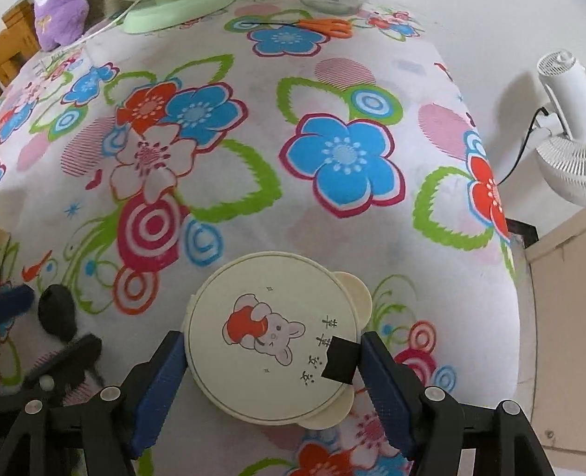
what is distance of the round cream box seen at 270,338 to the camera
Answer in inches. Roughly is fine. 4
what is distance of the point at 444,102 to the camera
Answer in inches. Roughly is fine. 8
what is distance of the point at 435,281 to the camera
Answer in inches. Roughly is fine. 6
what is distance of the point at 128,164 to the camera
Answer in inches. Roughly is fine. 7
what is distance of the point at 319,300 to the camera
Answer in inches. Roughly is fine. 5
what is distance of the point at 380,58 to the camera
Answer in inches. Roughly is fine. 9
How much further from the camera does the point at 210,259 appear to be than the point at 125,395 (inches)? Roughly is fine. 3
